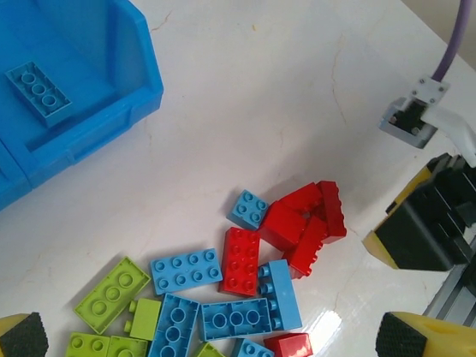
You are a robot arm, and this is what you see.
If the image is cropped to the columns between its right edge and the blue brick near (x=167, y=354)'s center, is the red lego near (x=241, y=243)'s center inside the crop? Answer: yes
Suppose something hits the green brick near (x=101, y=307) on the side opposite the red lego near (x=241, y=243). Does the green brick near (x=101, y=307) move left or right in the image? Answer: right
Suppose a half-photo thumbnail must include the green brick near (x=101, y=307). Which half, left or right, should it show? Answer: left
